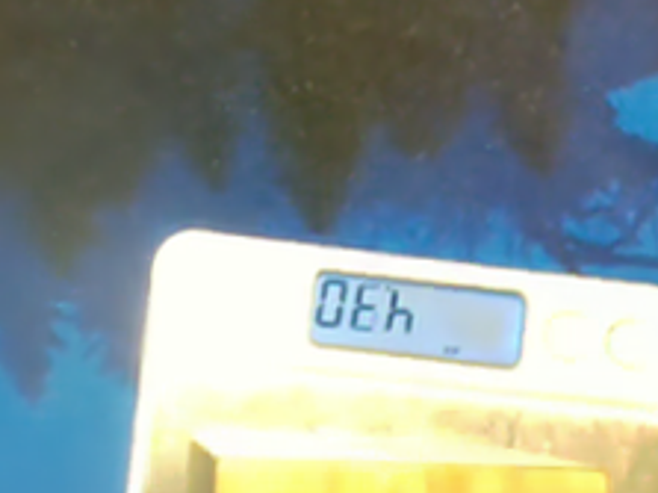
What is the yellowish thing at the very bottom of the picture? It looks like a yellowish, box-shaped object, only partly in view.
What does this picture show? A brightly lit white device with a small digital display sits on a blue surface with dark, blurry, tree-like shapes, and a yellowish block-like object is at the bottom.
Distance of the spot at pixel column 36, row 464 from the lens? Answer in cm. around 26.0cm
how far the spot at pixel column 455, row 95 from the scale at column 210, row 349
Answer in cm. around 7.4cm
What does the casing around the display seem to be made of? It seems to be made of white plastic.
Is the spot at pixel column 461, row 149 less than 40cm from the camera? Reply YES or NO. YES
